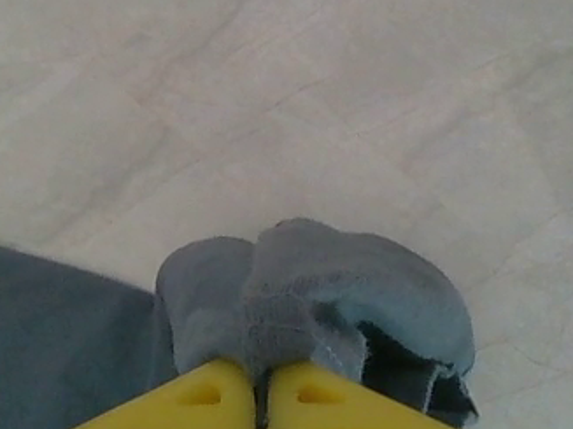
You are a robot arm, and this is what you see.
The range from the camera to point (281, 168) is 13.1in.
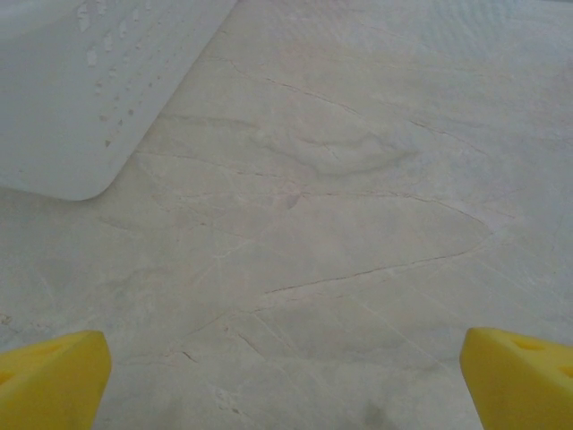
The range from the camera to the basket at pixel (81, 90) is 4.6in.
